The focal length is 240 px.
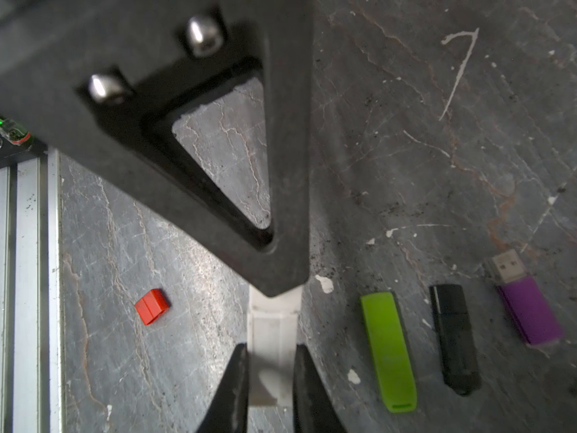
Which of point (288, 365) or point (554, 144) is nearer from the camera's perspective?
point (288, 365)

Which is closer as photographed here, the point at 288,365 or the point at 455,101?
the point at 288,365

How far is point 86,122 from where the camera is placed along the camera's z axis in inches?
1.92

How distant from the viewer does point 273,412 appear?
0.148 m

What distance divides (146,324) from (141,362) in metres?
0.026

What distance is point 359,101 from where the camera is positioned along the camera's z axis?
17.7cm

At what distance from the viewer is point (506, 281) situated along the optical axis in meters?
0.144

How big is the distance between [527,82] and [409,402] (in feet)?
0.656

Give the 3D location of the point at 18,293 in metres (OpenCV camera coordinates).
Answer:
(-0.211, 0.056, 0.177)

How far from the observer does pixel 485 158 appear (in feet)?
0.534

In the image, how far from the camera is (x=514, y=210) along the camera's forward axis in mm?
156

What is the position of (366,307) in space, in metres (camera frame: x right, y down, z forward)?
(0.046, 0.050, 0.147)

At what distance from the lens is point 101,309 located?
169 millimetres

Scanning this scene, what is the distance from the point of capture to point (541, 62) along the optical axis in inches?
6.69

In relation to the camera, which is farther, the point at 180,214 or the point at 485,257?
the point at 485,257

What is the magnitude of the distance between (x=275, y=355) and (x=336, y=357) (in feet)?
0.256

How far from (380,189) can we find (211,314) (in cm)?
13.7

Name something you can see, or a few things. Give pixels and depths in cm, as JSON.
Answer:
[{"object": "green drive", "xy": [389, 350], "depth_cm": 14.1}, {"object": "uncapped purple drive", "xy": [528, 310], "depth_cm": 14.0}, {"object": "white usb drive", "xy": [271, 330], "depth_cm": 8.8}, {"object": "black drive", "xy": [454, 337], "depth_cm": 14.0}]
